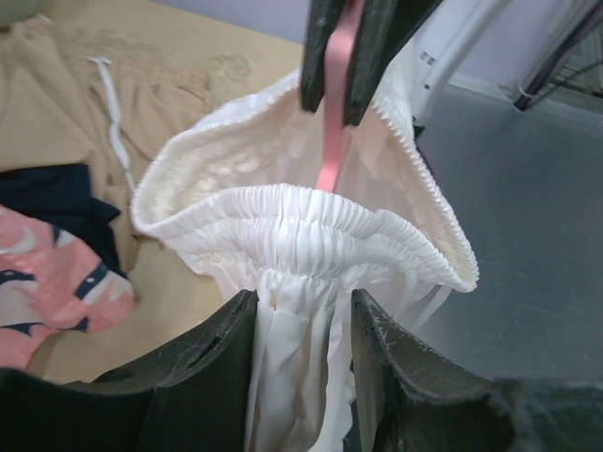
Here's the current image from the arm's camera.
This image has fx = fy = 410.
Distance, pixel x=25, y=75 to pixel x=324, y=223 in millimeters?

roughly 618 millimeters

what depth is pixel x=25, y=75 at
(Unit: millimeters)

roughly 573 millimeters

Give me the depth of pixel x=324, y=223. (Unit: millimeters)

roughly 131 millimeters

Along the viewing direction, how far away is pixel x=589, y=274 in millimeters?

roughly 576 millimeters

